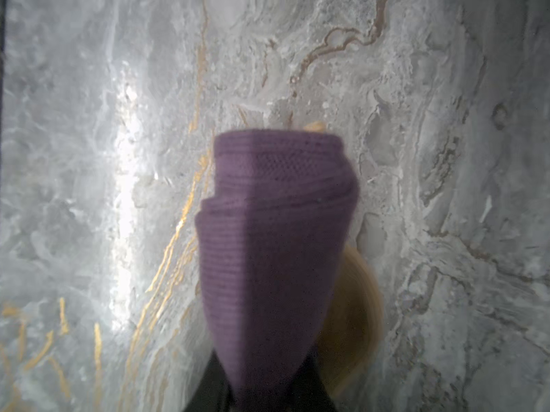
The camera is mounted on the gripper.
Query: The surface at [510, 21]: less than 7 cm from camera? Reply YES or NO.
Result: NO
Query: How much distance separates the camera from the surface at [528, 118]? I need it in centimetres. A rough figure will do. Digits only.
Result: 15
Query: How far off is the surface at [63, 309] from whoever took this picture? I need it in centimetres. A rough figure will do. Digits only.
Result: 9
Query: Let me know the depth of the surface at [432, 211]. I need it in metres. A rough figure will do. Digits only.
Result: 0.13
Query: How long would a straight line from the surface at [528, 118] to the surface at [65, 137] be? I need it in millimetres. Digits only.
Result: 246
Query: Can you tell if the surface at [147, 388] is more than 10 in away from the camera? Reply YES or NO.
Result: NO
